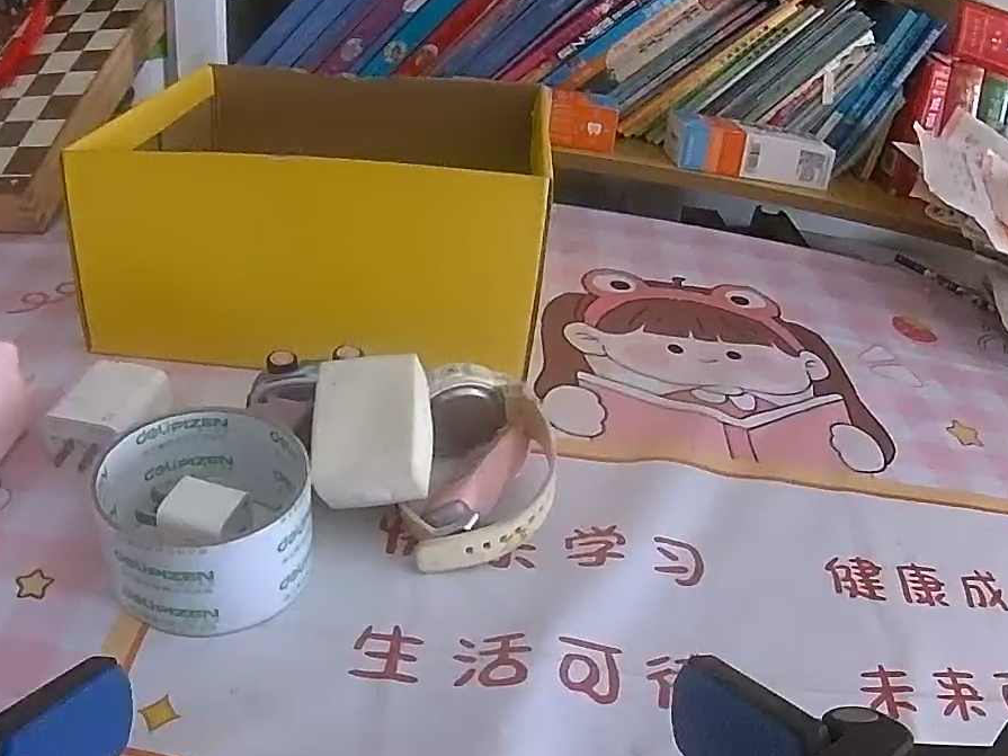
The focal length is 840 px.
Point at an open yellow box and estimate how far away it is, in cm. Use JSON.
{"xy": [303, 245], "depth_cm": 38.6}
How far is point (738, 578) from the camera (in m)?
0.33
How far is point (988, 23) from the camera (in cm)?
56.9
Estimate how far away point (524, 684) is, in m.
0.28
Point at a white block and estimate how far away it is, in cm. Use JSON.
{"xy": [373, 430], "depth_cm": 31.5}
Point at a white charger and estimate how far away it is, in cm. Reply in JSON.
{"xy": [108, 408], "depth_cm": 36.0}
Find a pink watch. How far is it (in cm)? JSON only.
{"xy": [483, 481], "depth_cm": 33.4}
